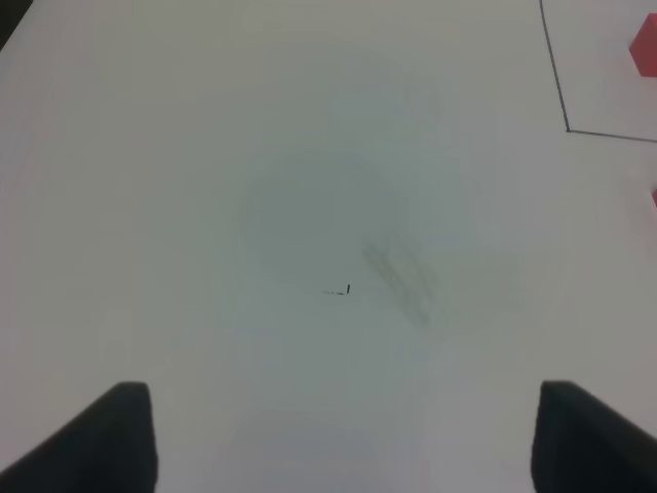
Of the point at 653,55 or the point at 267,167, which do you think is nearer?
the point at 267,167

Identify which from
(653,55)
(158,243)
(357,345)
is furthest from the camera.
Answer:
(653,55)

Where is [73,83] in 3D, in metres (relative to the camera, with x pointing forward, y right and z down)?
(0.528, -0.213, -0.133)

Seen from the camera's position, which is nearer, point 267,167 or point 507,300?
point 507,300

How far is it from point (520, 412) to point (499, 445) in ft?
0.087

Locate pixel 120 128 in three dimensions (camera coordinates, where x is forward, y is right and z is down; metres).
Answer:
(0.498, -0.164, -0.090)

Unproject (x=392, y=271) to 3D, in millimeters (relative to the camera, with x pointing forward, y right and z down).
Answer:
(431, 45, 20)

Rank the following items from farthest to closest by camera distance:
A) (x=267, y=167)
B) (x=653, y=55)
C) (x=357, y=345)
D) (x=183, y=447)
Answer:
(x=653, y=55)
(x=267, y=167)
(x=357, y=345)
(x=183, y=447)

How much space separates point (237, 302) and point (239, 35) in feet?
0.991

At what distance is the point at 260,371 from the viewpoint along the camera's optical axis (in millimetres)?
374

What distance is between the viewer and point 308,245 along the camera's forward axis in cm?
43.9

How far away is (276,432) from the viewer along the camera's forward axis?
1.153 feet

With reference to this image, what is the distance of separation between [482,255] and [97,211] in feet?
0.902

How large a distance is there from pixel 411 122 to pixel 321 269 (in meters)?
0.178

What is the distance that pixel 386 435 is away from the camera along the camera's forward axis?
355mm

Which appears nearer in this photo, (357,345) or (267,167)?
(357,345)

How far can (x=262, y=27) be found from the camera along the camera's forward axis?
605 mm

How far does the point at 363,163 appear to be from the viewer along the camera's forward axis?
49.6 centimetres

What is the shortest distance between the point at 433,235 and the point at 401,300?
6.4 centimetres

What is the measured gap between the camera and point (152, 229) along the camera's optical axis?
1.431 ft

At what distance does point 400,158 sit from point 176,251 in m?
0.195

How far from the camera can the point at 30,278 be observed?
1.320 feet

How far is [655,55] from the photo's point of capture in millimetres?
594
